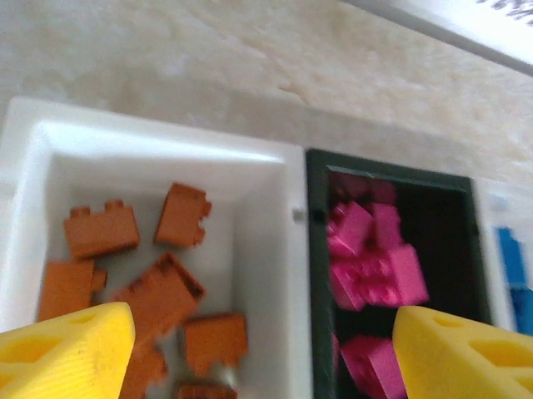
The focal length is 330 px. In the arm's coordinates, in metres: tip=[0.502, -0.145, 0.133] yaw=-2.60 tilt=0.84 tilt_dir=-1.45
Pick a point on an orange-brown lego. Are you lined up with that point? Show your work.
Orange-brown lego: pixel (108, 232)
Where the gripper would land if lowered vertically: (199, 312)
Offset right in the image ≈ -0.046 m
Offset up in the image ≈ 0.037 m
Image right, in the arm's axes = (cos(yaw), sin(yaw)) = (cos(-2.60), sin(-2.60)) = (-0.857, -0.516)
Image up, in the arm's axes = (-sin(yaw), cos(yaw)) = (0.516, -0.857)
Move = offset right · image right + offset up · image up = -0.046 · (-0.857, -0.516) + 0.037 · (0.516, -0.857) = (0.059, -0.008) m
Goal = tip + move = (0.502, -0.145) + (0.059, -0.008) = (0.561, -0.153) m
Length of the move = √(0.059² + (-0.008)²) = 0.060 m
Lined up (within 0.02 m)? 0.060 ≥ 0.02, so no
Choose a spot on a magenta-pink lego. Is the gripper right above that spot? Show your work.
Magenta-pink lego: pixel (351, 222)
Where the gripper would land if lowered vertically: (199, 312)
Offset right in the image ≈ 0.098 m
Offset up in the image ≈ 0.056 m
Image right, in the arm's axes = (cos(yaw), sin(yaw)) = (cos(-2.60), sin(-2.60)) = (-0.857, -0.516)
Image up, in the arm's axes = (-sin(yaw), cos(yaw)) = (0.516, -0.857)
Move = offset right · image right + offset up · image up = 0.098 · (-0.857, -0.516) + 0.056 · (0.516, -0.857) = (-0.055, -0.099) m
Goal = tip + move = (0.502, -0.145) + (-0.055, -0.099) = (0.447, -0.244) m
Length of the move = √((-0.055)² + (-0.099)²) = 0.113 m
Lined up (within 0.02 m)? 0.113 ≥ 0.02, so no
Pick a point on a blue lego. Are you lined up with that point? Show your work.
Blue lego: pixel (510, 247)
Where the gripper would land if lowered vertically: (199, 312)
Offset right in the image ≈ 0.219 m
Offset up in the image ≈ 0.044 m
Image right, in the arm's axes = (cos(yaw), sin(yaw)) = (cos(-2.60), sin(-2.60)) = (-0.857, -0.516)
Image up, in the arm's axes = (-sin(yaw), cos(yaw)) = (0.516, -0.857)
Move = offset right · image right + offset up · image up = 0.219 · (-0.857, -0.516) + 0.044 · (0.516, -0.857) = (-0.165, -0.151) m
Goal = tip + move = (0.502, -0.145) + (-0.165, -0.151) = (0.337, -0.296) m
Length of the move = √((-0.165)² + (-0.151)²) = 0.224 m
Lined up (within 0.02 m)? 0.224 ≥ 0.02, so no
